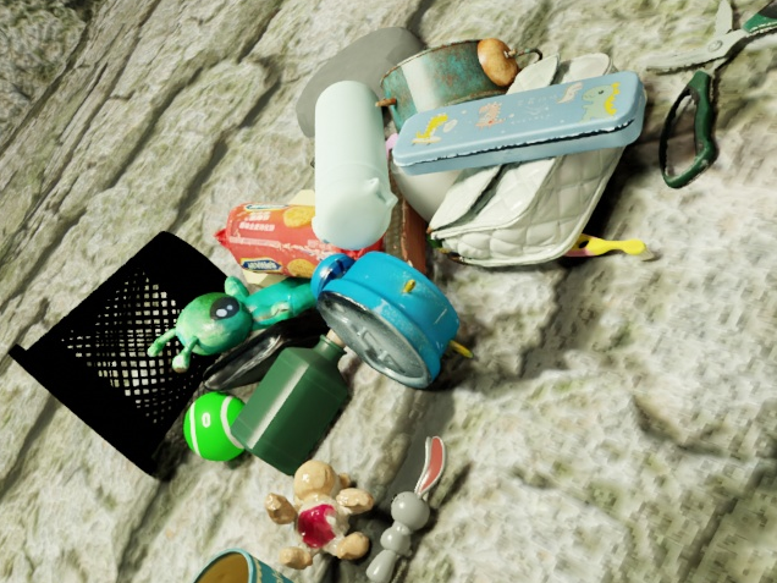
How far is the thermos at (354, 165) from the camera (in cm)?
101.1
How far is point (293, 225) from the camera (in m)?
1.184
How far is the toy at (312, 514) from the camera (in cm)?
88.3
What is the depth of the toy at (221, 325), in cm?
110.2
